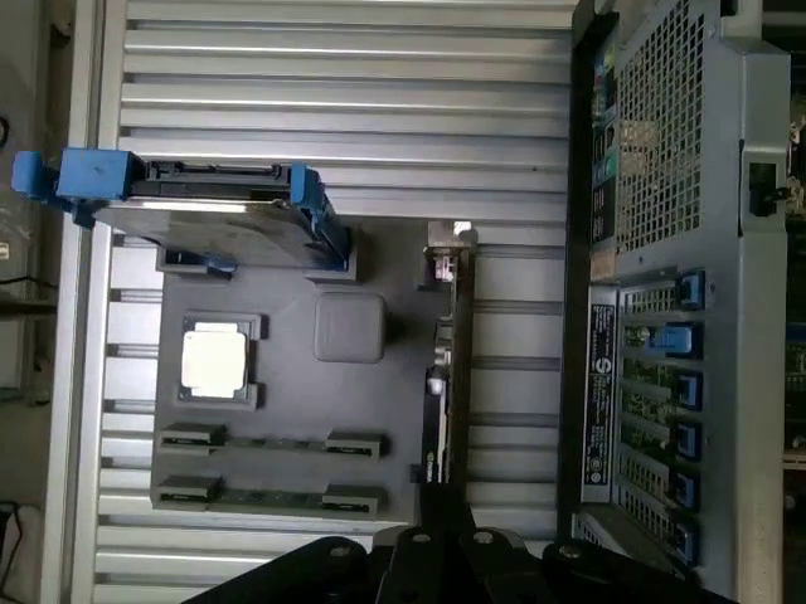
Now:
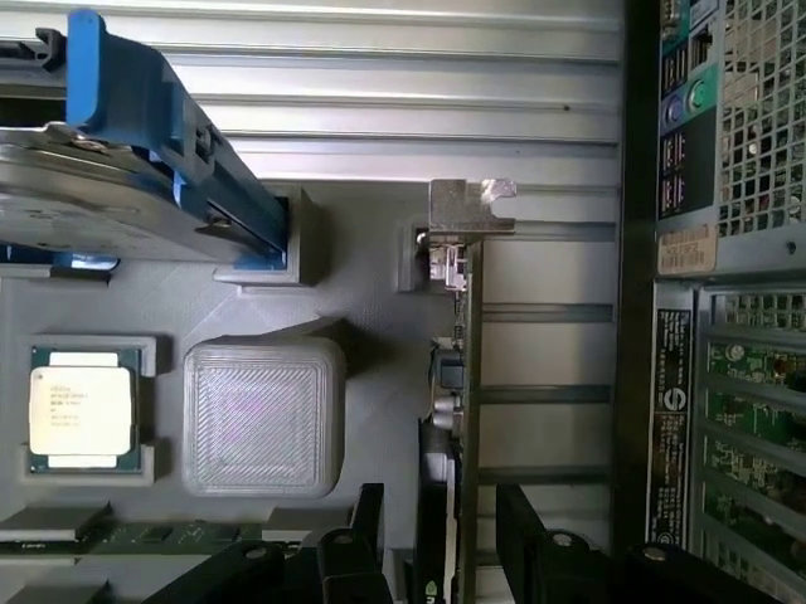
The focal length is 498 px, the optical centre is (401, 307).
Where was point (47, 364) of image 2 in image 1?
[193, 329]
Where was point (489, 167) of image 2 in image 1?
[482, 208]
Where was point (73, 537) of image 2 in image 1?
[208, 438]
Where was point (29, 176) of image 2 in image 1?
[247, 218]
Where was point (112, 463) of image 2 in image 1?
[231, 395]
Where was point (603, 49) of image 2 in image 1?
[560, 129]
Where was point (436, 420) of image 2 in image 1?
[436, 362]
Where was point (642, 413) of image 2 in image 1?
[581, 374]
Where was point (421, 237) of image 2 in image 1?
[425, 250]
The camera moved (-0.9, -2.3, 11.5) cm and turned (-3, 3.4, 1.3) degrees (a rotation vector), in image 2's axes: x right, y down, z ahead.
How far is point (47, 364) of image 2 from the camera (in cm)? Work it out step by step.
Same point in image 1: (193, 329)
Lens distortion: small
With the camera's turn undone = (193, 329) rotated by (3, -3.4, -1.3) degrees = (158, 308)
Disparity in x = 158 - 47 = 111 px
Pixels from centre = 158 - 401 = -243 px
Depth = (focal length * move right - pixels from centre * move ahead) / disparity = (498 * (-0.9) - (-243) * 11.5) / 111 = (-448.2 - (-2794.5)) / 111 = 2346.3 / 111 = 21.1 cm
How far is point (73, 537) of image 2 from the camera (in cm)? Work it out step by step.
Same point in image 1: (208, 438)
Lens distortion: small
With the camera's turn undone = (208, 438) rotated by (3, -3.4, -1.3) degrees = (179, 418)
Disparity in y = 418 - 537 = -119 px
Pixels from centre = 418 - 307 = 111 px
Depth = (focal length * move down - pixels from centre * move ahead) / disparity = (498 * (-2.3) - 111 * 11.5) / (-119) = (-1145.4 - 1276.5) / (-119) = -2421.9 / (-119) = 20.4 cm
